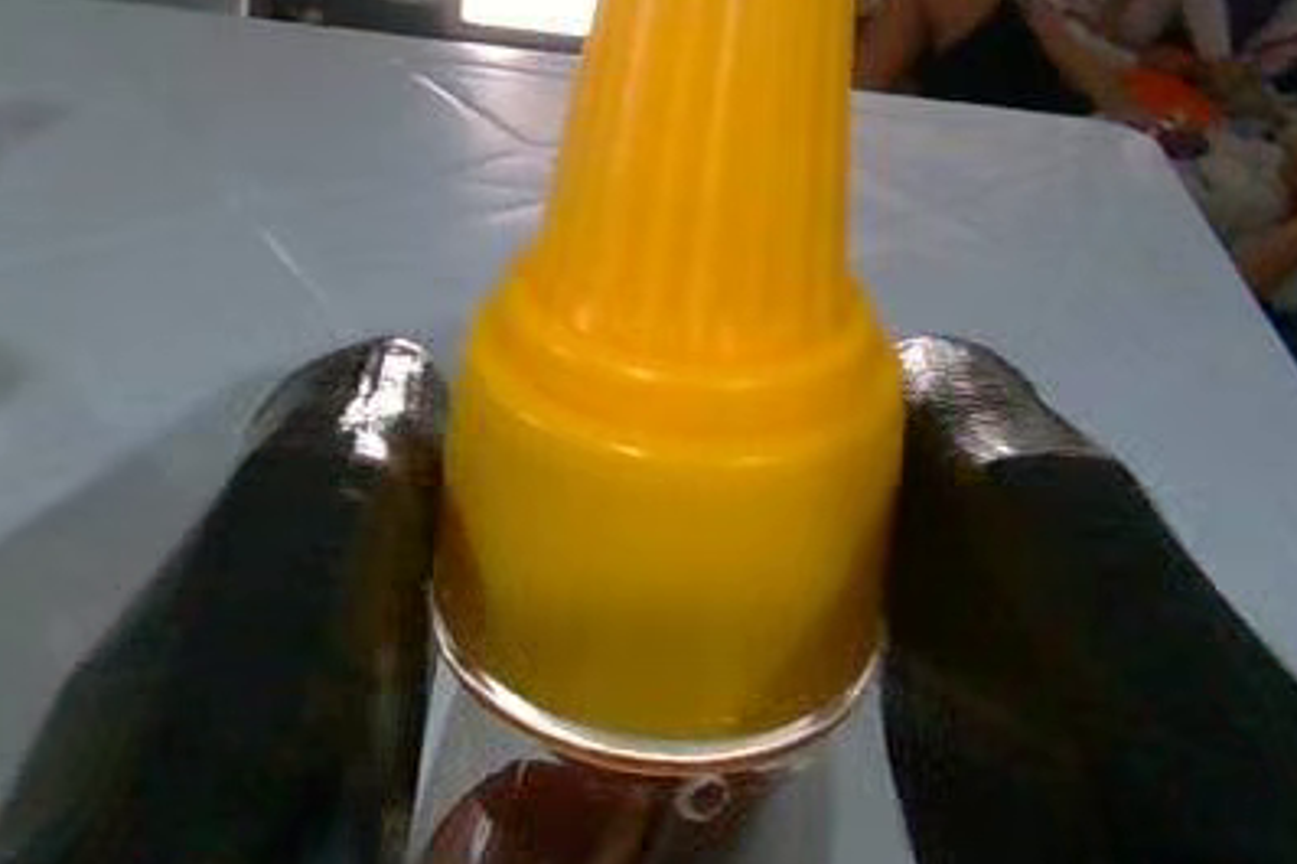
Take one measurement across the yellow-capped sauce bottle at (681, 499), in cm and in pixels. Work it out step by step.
Physical span ≈ 2.6 cm
Opposite edges: (447, 474), (885, 522)
Span in pixels = √((885 − 447)² + (522 − 474)²) = 441 px
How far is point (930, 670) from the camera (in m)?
0.080
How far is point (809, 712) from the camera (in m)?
0.081
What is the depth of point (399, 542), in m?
0.073
